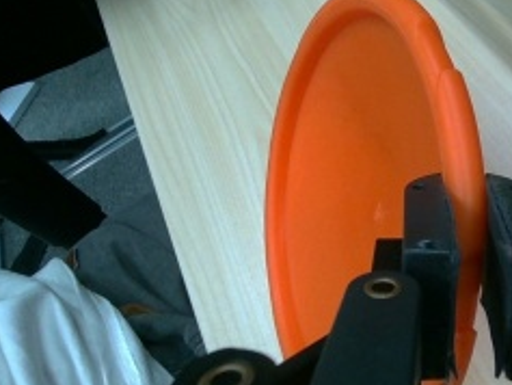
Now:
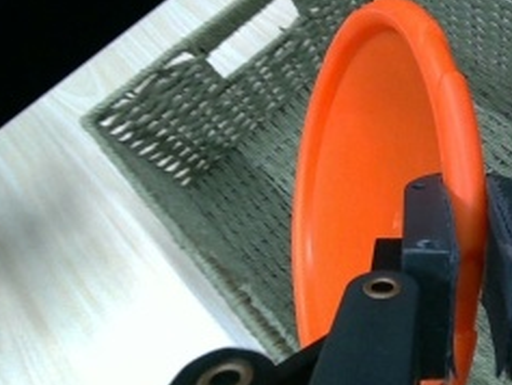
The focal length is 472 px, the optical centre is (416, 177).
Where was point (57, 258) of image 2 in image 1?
out of view
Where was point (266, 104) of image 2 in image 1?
out of view
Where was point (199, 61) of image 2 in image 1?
out of view
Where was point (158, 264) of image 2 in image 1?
out of view
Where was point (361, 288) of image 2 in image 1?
on the gripper
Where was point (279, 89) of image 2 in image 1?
out of view
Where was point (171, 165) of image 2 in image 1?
out of view
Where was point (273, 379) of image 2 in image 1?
on the gripper
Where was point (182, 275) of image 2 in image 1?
out of view
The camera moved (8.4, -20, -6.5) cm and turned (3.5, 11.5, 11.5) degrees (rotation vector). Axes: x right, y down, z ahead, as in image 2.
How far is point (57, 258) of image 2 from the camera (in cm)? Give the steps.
Same point in image 1: out of view, so can't triangulate
Depth: about 40.5 cm
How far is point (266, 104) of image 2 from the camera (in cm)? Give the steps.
Same point in image 1: out of view, so can't triangulate
Depth: about 40.9 cm
